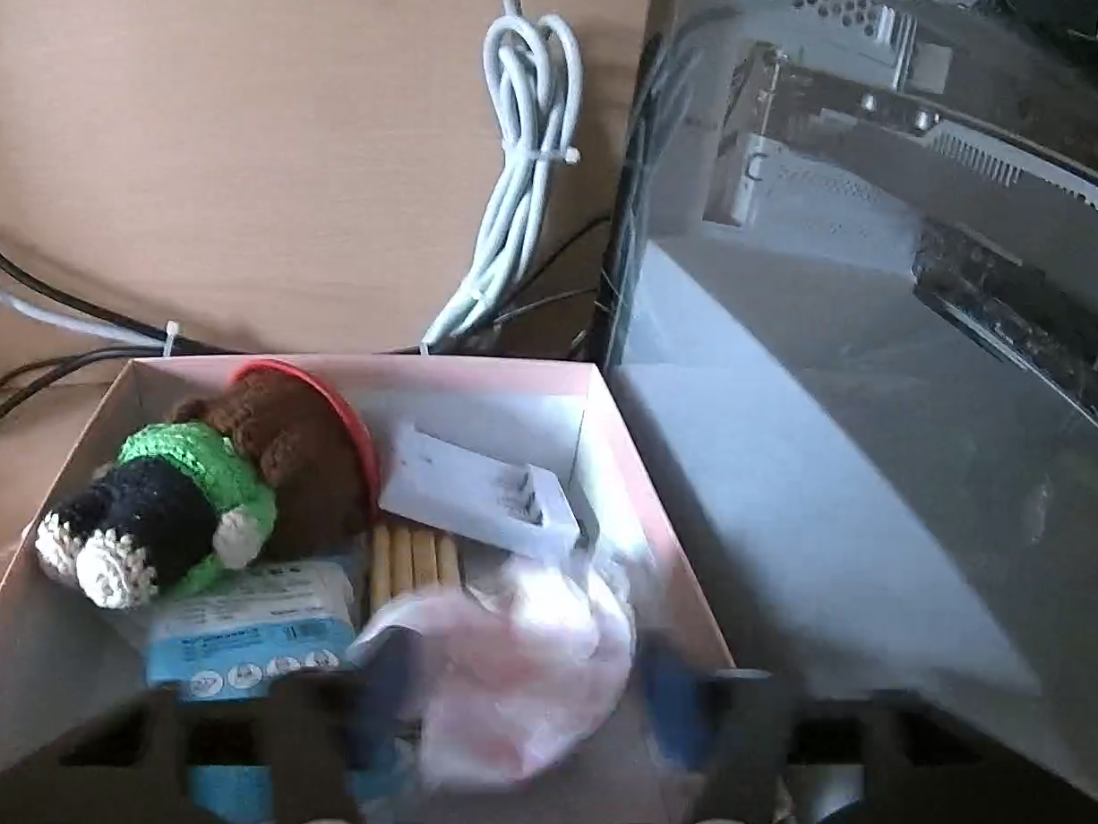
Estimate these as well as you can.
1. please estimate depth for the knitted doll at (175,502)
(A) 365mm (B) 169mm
B
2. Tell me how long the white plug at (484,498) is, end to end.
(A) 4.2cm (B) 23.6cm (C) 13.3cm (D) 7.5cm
D
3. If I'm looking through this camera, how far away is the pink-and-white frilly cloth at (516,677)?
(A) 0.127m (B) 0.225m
A
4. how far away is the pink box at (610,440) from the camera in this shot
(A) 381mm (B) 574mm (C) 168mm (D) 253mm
D
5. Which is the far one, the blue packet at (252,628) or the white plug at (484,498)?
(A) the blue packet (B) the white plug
B
